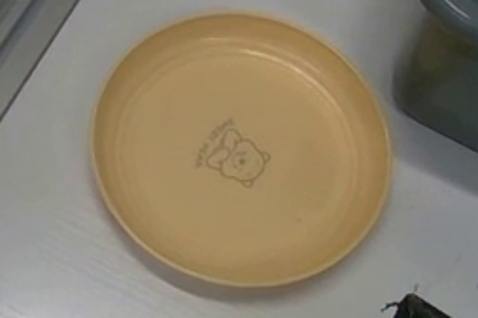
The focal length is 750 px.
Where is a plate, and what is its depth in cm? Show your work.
Pixel: (244, 156)
Edge pixels: (107, 83), (377, 218)
Apparent span = √((377 − 107)² + (218 − 83)²) = 302 px
Real span ≈ 19.6 cm
Distance from the camera = focal length × real span / apparent span = 750 × 19.6 / 302 = 48.7 cm
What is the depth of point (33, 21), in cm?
52.3
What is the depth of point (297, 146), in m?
0.504
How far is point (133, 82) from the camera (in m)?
0.502
